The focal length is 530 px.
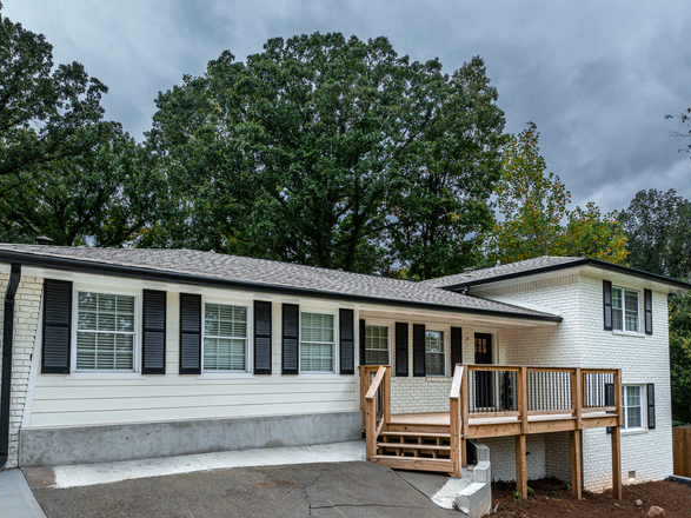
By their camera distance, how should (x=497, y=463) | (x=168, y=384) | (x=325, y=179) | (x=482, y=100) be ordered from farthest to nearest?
(x=482, y=100) > (x=325, y=179) > (x=497, y=463) > (x=168, y=384)

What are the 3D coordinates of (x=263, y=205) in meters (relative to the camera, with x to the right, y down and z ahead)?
(-3.36, -2.19, 21.68)

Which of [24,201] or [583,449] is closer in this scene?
[583,449]

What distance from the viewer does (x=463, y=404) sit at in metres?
8.06

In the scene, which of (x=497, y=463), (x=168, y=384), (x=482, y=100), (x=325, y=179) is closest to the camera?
(x=168, y=384)

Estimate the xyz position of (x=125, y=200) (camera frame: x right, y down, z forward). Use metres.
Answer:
(-9.80, -2.60, 23.61)

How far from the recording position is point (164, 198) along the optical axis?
76.8ft

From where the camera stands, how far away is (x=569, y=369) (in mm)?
10230

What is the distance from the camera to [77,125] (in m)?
21.3

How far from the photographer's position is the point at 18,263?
20.4 ft

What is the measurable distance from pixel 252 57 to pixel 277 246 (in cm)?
963

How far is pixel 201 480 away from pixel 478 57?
28.6 m

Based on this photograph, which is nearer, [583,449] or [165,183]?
[583,449]

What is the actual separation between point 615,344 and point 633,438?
101 inches

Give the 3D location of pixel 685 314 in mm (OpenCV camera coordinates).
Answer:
(16706, 2742, 26290)

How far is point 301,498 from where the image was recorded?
6294 millimetres

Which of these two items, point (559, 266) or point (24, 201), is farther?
point (24, 201)

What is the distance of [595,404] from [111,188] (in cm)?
2006

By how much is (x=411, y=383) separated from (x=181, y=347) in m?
5.73

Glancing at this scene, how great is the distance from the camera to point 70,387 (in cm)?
706

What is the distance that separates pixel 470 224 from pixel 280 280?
60.2 feet

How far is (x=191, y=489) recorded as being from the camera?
6116 mm

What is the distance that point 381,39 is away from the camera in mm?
26185
